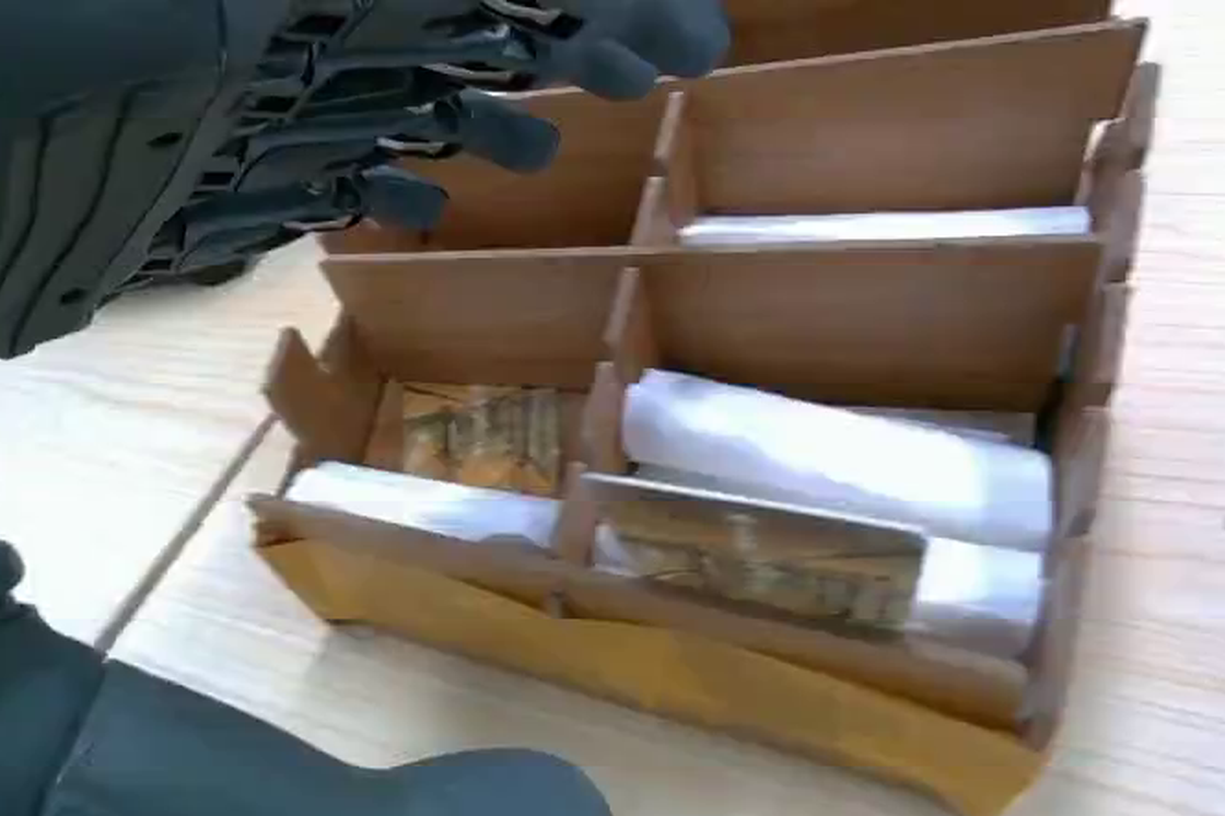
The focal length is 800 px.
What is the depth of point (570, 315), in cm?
21.9
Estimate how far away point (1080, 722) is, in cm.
19.2
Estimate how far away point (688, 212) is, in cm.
22.0
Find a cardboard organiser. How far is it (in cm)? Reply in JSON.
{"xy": [555, 295], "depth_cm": 21.5}
